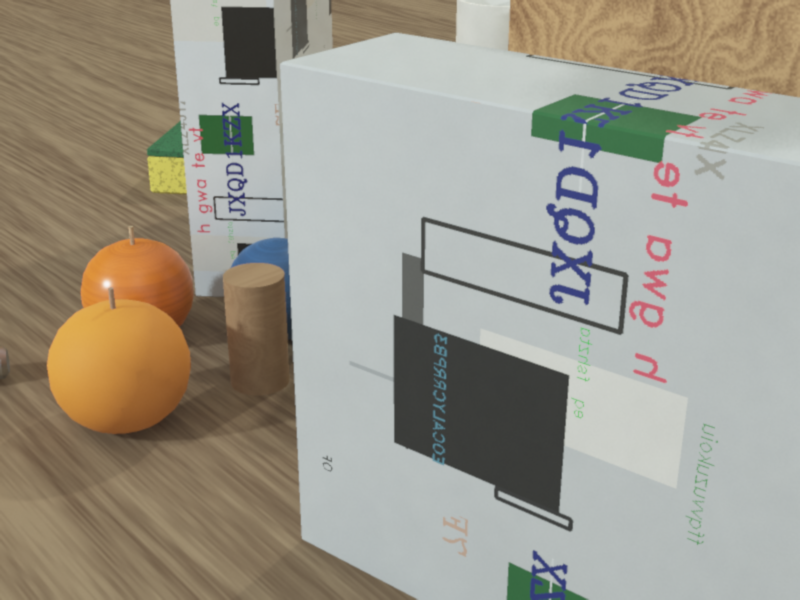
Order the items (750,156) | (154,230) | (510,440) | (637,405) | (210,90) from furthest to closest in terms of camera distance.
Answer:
(154,230) > (210,90) > (510,440) > (637,405) > (750,156)

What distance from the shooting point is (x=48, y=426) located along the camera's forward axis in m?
0.529

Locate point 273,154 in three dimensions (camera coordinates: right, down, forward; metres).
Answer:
(-0.071, -0.082, 0.621)

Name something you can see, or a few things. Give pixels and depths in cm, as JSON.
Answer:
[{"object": "cylinder", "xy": [256, 328], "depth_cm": 54.0}]

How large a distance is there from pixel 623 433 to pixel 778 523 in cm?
5.0

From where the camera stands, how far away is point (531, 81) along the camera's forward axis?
34.2 centimetres

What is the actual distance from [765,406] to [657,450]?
39mm

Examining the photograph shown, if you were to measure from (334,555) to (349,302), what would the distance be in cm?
11.5

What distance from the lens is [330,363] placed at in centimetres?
40.2

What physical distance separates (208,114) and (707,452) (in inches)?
15.27

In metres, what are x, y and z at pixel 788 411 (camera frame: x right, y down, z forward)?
(0.103, 0.030, 0.293)

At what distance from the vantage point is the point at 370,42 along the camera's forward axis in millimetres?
394

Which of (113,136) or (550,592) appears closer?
(550,592)

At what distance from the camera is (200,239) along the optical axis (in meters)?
0.647

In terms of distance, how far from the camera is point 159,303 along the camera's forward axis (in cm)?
58.0

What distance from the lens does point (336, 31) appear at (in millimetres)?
1381

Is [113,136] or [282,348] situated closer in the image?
[282,348]

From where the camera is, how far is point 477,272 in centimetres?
34.4
